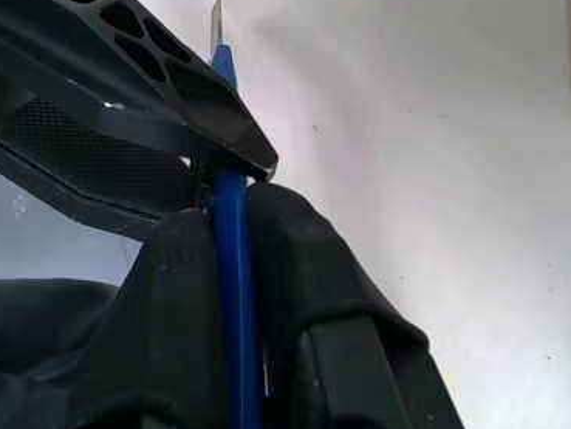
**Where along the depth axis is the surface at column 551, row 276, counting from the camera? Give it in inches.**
5.7in.

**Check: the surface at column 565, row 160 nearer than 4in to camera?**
No.

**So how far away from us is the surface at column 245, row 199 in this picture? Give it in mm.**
91mm.

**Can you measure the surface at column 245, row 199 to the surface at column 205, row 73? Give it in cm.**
2.6cm.

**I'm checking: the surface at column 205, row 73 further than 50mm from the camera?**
Yes.

